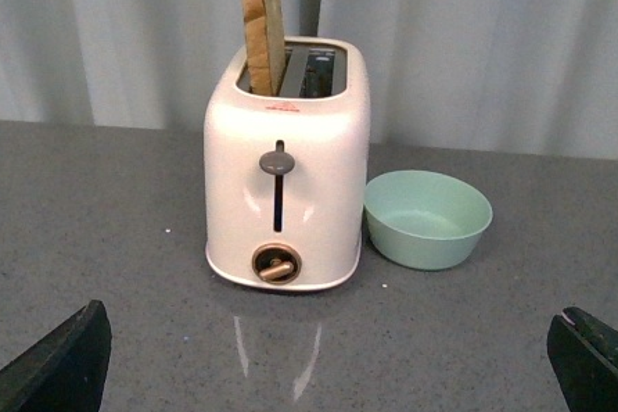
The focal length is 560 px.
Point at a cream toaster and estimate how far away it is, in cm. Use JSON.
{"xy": [286, 154], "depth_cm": 37.5}
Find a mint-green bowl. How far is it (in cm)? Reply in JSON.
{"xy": [428, 217], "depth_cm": 56.7}
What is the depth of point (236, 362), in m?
0.41
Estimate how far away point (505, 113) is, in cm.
69.5
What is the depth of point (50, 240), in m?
0.54
